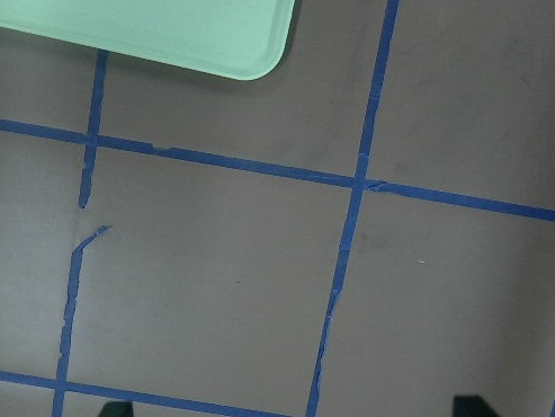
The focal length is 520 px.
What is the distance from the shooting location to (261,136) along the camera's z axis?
466 millimetres

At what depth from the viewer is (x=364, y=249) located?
48.1cm

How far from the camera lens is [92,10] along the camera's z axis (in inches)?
17.47

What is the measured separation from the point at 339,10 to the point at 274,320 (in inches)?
11.06

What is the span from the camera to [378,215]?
18.85 inches

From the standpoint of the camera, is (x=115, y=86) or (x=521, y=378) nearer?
(x=115, y=86)

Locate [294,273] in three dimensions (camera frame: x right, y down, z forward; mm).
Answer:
(15, 59, 479)

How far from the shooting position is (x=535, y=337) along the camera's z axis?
0.499 meters

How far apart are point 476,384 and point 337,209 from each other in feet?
0.706

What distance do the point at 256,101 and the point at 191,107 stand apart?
57mm

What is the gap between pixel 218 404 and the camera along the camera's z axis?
48.6cm

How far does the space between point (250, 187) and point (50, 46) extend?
213mm

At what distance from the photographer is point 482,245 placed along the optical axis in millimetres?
487

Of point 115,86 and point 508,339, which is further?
point 508,339

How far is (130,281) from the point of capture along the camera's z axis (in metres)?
0.470

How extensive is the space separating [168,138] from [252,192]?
8.9 cm

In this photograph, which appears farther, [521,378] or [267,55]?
[521,378]

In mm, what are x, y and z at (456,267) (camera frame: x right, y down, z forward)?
(164, 54, 488)

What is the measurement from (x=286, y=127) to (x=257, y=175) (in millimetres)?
49

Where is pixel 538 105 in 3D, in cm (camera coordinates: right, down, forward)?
(23.1, -9.1, 47.7)

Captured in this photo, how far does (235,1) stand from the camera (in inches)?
17.72
